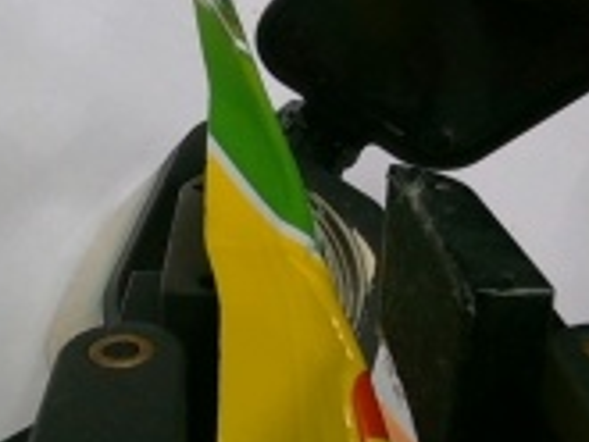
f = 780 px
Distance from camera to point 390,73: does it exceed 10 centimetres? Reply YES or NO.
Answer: YES
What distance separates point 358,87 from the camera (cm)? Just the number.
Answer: 21.1
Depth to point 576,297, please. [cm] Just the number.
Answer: 37.9
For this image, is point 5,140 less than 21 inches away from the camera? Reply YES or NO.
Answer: YES
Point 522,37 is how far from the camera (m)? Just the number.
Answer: 0.185
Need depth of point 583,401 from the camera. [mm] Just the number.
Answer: 71
